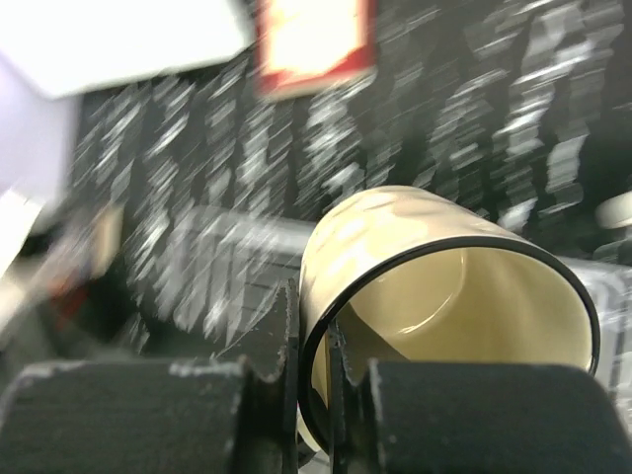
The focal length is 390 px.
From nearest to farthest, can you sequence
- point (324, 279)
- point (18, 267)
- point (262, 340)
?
point (262, 340)
point (324, 279)
point (18, 267)

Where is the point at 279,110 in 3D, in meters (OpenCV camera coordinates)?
(-0.051, -0.168, 0.494)

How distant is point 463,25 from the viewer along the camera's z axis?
409 millimetres

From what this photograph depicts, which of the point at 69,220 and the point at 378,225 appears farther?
the point at 69,220

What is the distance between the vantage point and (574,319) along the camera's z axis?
123 mm

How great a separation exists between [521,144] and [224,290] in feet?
1.276

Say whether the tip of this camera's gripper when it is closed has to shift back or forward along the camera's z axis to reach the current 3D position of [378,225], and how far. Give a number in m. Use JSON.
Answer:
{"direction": "back", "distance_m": 0.025}

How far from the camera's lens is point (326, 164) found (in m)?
0.465

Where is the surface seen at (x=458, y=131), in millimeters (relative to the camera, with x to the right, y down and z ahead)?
(146, -115, 406)

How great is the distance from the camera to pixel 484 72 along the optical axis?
39.8 centimetres

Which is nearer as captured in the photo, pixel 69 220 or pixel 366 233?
pixel 366 233

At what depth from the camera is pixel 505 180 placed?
38.5 cm

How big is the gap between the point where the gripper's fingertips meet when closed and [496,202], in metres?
0.304

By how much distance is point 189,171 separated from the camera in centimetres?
55.0

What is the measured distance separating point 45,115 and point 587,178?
2.672ft

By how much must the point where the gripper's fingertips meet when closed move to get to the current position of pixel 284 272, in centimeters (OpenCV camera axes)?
(-4.2, 1.9, 33.1)

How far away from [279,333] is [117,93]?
66.8 cm

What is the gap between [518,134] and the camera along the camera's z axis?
38.2 cm

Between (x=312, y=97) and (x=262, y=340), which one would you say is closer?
(x=262, y=340)

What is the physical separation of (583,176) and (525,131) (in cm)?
6.7

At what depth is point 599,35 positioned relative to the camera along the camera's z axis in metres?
0.359

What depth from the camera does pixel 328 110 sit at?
1.533ft

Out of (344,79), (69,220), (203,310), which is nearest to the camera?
(344,79)

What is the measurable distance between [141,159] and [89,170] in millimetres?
120

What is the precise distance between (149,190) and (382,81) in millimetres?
371

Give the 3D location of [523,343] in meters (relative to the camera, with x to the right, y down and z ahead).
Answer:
(0.079, 0.040, 0.149)

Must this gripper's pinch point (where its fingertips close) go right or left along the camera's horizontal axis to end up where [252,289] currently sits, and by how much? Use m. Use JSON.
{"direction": "left", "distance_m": 0.085}
